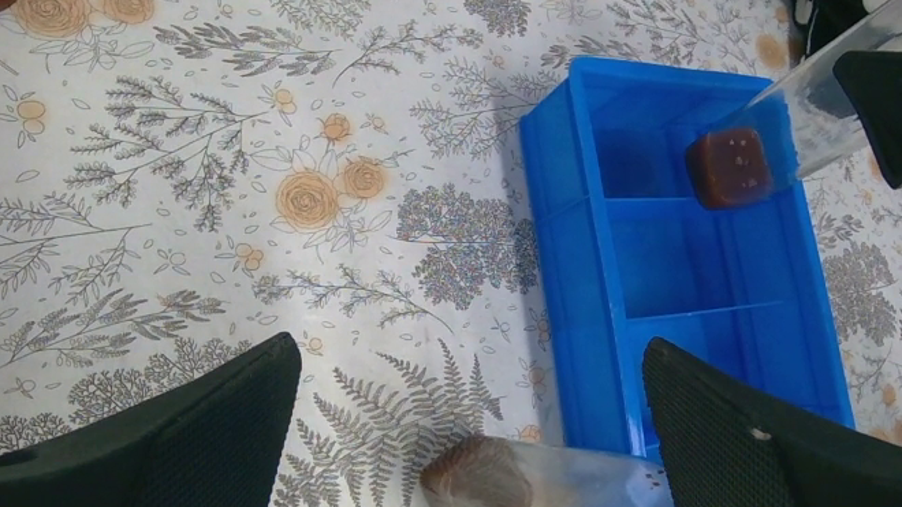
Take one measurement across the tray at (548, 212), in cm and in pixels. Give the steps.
Actual span ≈ 20.9 cm
Opposite edges: (540, 271), (812, 227)
Span in pixels = sqrt((812 - 540)^2 + (271 - 227)^2) = 276 px
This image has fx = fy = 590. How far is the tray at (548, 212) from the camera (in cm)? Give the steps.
Depth = focal length * actual span / span in pixels = 590 * 20.9 / 276 = 44.7 cm
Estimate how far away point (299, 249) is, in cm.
37.2
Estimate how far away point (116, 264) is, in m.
0.33
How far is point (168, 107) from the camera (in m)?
0.36
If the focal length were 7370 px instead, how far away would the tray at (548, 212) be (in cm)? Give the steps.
Depth = focal length * actual span / span in pixels = 7370 * 20.9 / 276 = 558.1 cm
